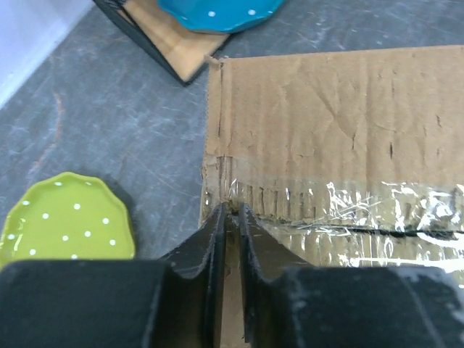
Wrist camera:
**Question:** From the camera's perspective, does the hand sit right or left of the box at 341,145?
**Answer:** Left.

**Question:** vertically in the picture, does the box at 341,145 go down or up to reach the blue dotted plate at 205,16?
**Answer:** Up.

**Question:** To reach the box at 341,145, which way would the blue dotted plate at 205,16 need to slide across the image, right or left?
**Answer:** Right.

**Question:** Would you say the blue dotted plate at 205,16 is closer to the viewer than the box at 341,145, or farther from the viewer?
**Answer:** Farther.

